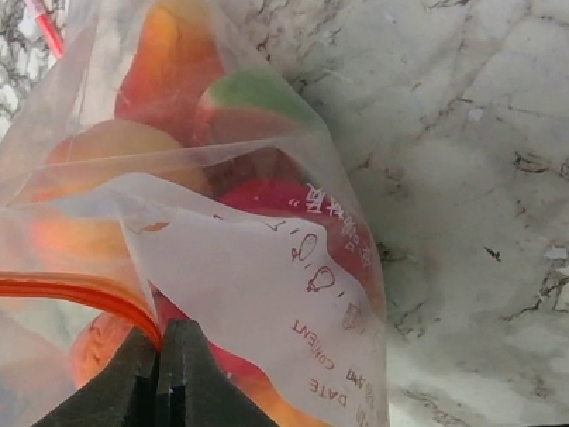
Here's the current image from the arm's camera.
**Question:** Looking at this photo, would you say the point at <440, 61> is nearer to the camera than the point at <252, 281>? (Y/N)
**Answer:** N

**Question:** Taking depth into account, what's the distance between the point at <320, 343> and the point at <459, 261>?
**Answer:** 11.9 cm

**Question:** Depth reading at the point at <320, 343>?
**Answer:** 20.6 cm

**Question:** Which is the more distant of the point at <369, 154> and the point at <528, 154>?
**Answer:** the point at <369, 154>

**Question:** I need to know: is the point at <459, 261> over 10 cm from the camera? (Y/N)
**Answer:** Y

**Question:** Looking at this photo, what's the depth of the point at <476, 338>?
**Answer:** 31.5 cm

